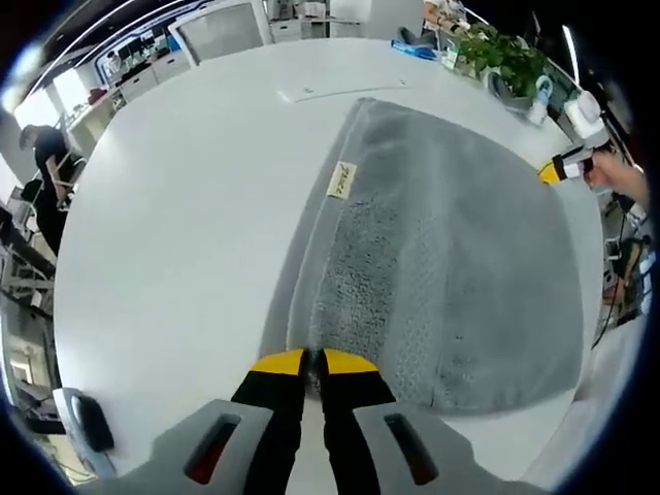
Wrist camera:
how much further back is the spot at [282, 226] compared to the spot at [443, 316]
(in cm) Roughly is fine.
4 cm
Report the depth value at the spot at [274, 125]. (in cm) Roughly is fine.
22 cm
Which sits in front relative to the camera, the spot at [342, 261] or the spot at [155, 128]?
the spot at [342, 261]
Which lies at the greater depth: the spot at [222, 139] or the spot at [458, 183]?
the spot at [222, 139]
